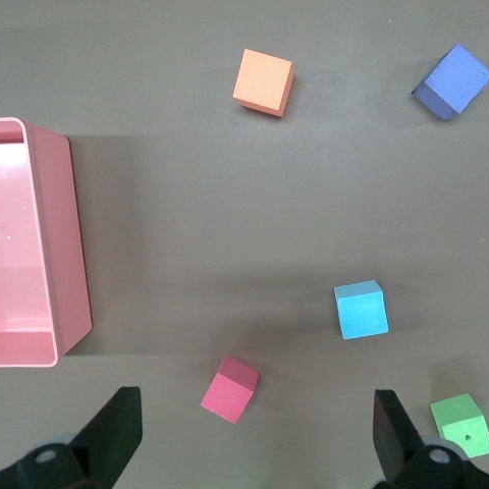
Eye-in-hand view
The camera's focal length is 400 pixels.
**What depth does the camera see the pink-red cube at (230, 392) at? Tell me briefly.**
Maybe 22.1 in.

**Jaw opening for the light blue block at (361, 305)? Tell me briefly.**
That'd be about 2.4 in.

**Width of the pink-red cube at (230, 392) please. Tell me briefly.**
About 2.3 in.

